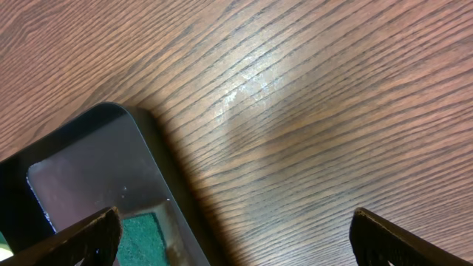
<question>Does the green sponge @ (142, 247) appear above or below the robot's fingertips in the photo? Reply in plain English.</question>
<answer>In the photo, the green sponge @ (142, 247) is below the robot's fingertips.</answer>
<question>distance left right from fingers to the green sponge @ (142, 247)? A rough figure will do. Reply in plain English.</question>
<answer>Lining my fingers up with the green sponge @ (142, 247) takes a sideways move of 0.09 m left.</answer>
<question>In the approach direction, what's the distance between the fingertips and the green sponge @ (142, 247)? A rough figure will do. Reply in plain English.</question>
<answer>For the fingertips to be even with the green sponge @ (142, 247), the arm must advance 0.09 m.</answer>
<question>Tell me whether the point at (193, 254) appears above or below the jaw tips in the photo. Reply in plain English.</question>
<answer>The point at (193, 254) appears below the jaw tips in the photo.</answer>
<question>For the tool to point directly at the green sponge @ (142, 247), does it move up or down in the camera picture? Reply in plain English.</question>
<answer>To point straight at the green sponge @ (142, 247), the robot's hand shifts in its camera picture down.</answer>
